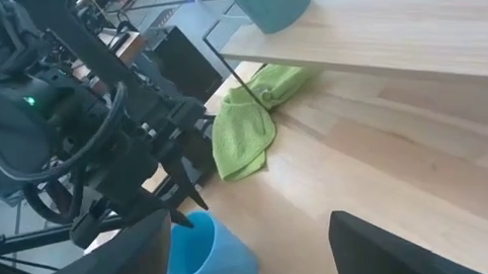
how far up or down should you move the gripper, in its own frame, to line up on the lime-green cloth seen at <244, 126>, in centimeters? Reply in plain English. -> The TCP, moving up or down in the tool frame to center on the lime-green cloth seen at <244, 126>, needs to go 7.0 cm down.
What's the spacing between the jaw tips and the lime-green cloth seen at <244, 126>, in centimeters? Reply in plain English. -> From the fingertips, the distance to the lime-green cloth seen at <244, 126> comes to 44.7 cm.
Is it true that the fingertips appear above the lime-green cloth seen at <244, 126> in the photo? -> No.
